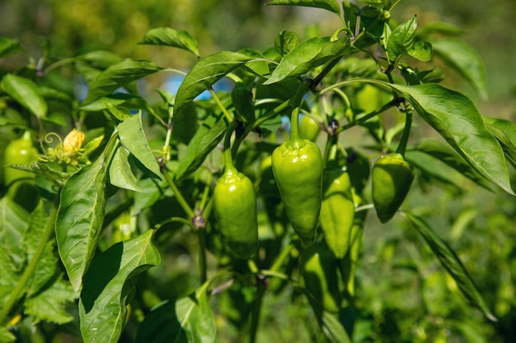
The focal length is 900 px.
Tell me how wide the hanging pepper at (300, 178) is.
3.5cm

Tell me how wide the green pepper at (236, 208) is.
3.5cm

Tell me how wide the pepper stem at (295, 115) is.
0.6cm

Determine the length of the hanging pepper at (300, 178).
12.2cm

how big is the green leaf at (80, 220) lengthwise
10.0cm

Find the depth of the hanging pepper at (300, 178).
70.7cm

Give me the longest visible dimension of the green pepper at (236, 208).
10.4cm

